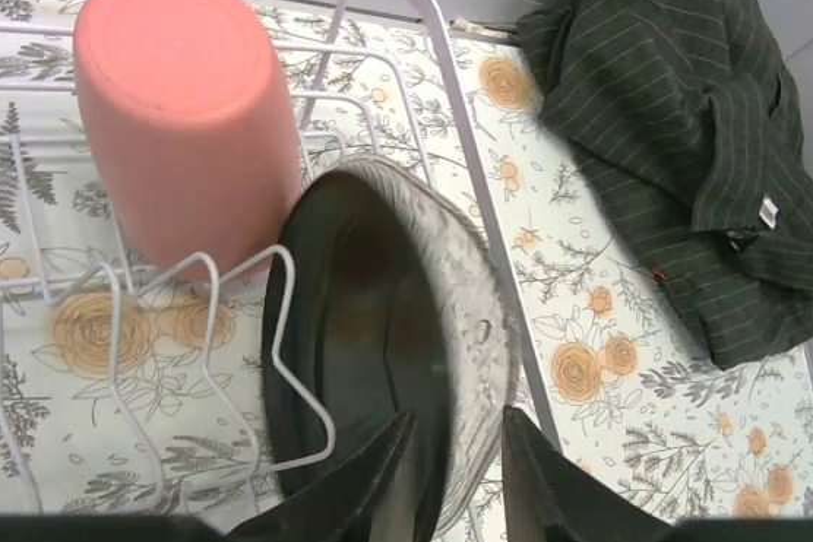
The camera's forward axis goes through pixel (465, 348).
Report the 3D vector pointing from the gripper's fingertips to the pink cup. Axes: x right, y down, z forward. Units: m.
(-0.080, -0.095, 0.013)
